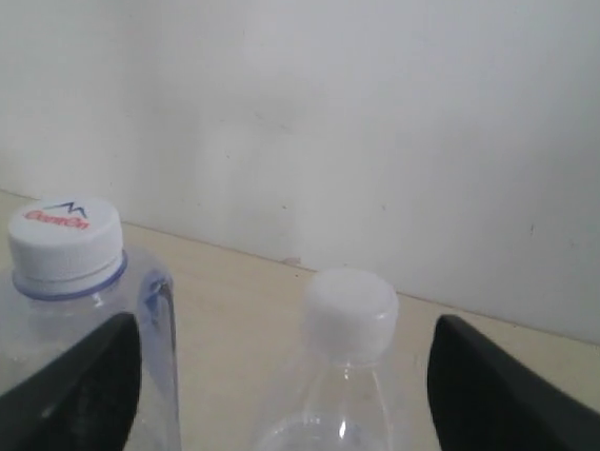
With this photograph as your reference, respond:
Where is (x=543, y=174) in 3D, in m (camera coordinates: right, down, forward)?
(0.191, -0.040, 0.412)

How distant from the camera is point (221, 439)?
13.88 inches

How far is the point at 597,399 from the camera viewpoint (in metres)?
0.406

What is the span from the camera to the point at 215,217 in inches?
21.61

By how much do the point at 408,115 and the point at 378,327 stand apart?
0.296 m

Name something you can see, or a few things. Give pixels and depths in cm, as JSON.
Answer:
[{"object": "tall bottle", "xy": [65, 250], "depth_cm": 14.8}]

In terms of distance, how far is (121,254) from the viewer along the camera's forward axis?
0.544ft

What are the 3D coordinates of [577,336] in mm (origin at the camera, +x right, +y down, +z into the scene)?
(246, 98, 472)

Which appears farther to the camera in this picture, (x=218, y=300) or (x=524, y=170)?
(x=218, y=300)

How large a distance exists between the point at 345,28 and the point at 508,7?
11.9cm

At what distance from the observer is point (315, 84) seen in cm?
44.1

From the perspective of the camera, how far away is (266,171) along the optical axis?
0.500 metres

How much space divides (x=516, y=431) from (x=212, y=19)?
0.431 metres

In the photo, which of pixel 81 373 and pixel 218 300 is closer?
pixel 81 373

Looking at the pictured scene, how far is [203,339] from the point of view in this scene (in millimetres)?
434

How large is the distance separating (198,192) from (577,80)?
0.353 m

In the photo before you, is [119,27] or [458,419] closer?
[458,419]

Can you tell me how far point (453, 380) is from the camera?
4.23 inches
